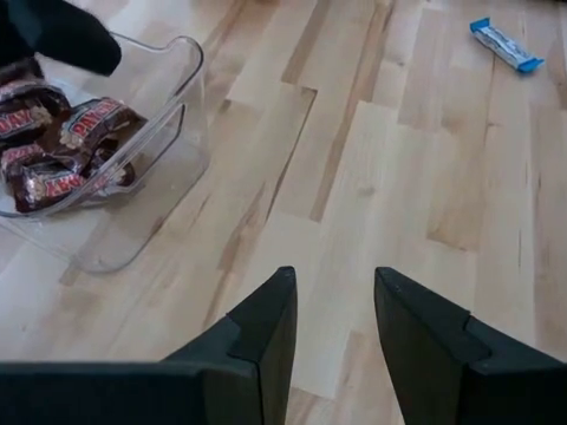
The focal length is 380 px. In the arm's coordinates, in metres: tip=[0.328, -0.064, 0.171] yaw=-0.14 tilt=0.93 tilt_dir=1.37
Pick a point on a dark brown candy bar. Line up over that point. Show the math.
Dark brown candy bar: at (103, 118)
Where the gripper would land: (295, 387)
Offset right in the image ≈ -0.167 m
Offset up in the image ≈ 0.200 m
Image right, in the arm's axes = (cos(yaw), sin(yaw)) = (cos(-0.14), sin(-0.14)) = (0.990, -0.140)
Image up, in the arm's axes = (-sin(yaw), cos(yaw)) = (0.140, 0.990)
Move = offset right × image right + offset up × image up = -0.167 × (0.990, -0.140) + 0.200 × (0.140, 0.990) = (-0.137, 0.221) m
Goal = tip + move = (0.328, -0.064) + (-0.137, 0.221) = (0.191, 0.157) m
Distance to move = √((-0.137)² + 0.221²) = 0.260 m
Lined up already (within 0.02 m)? 0.260 ≥ 0.02, so no
